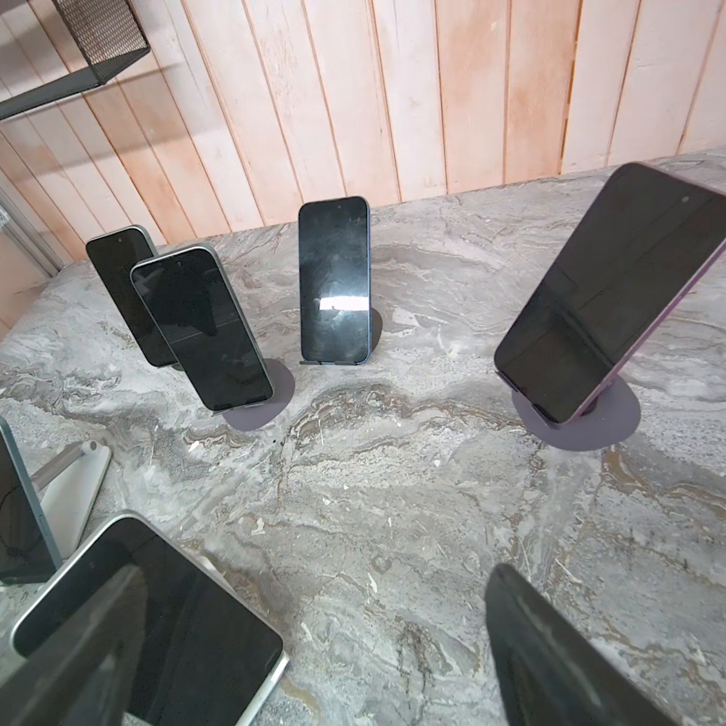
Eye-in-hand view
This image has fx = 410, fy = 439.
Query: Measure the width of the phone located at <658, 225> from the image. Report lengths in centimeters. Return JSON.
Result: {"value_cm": 7.0}
